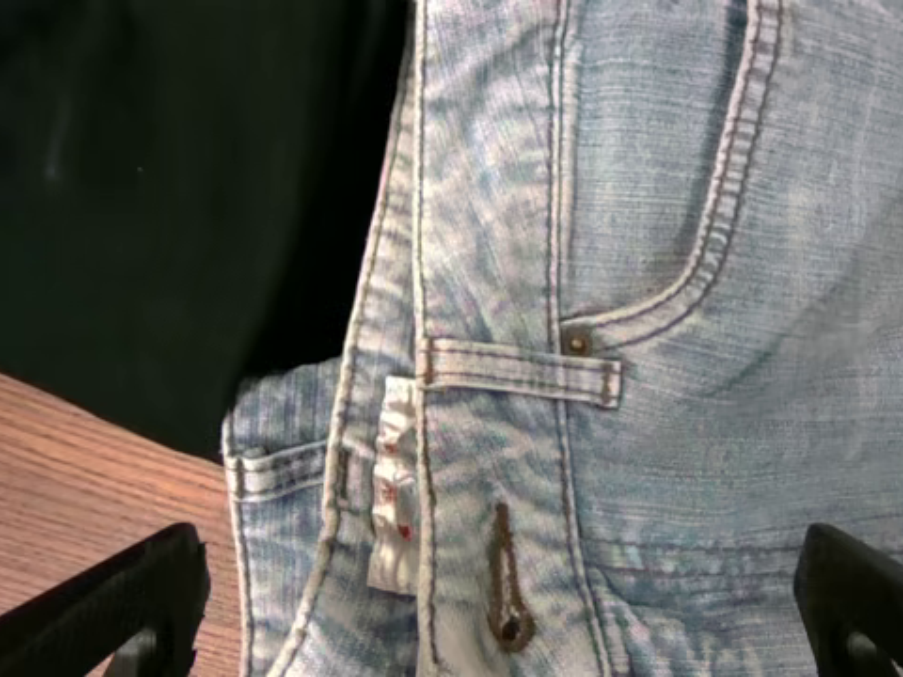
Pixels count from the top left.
Relative to the gripper in the camera image, which side does the denim at (x=734, y=292) occupy, right or left?
right

To drag the denim at (x=734, y=292) toward the middle of the image, which side of it do you hold, right or left?
left

If the camera pans right, does the black garment at (x=143, y=138) leave the frame earlier or later than whatever is at the centre right now?
earlier

